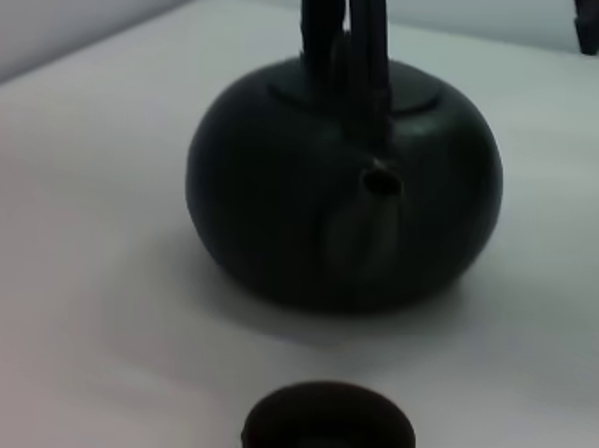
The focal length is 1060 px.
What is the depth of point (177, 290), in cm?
44.1
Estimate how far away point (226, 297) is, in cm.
43.9
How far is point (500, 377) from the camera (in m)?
0.400
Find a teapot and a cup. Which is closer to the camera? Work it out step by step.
Teapot: at (343, 189), depth ≈ 38.9 cm
Cup: at (329, 445), depth ≈ 33.6 cm
Compare the depths: 33.6 < 38.9
Answer: cup
